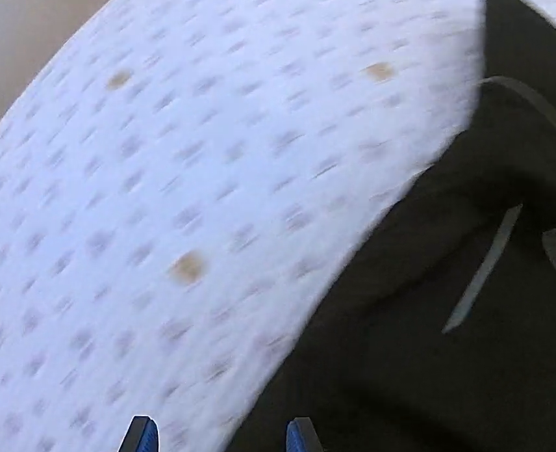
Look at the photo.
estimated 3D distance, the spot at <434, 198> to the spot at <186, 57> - 0.259 metres
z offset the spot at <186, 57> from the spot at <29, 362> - 0.096 metres
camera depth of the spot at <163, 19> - 0.391 metres
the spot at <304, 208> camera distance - 0.293 metres
